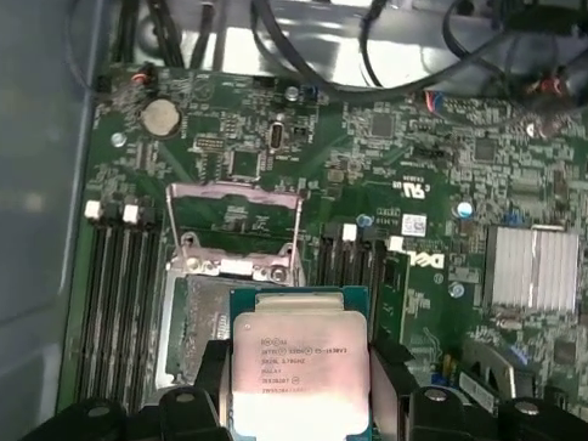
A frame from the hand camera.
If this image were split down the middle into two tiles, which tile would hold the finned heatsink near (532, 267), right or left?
Right.
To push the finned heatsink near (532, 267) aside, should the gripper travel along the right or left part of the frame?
Right.
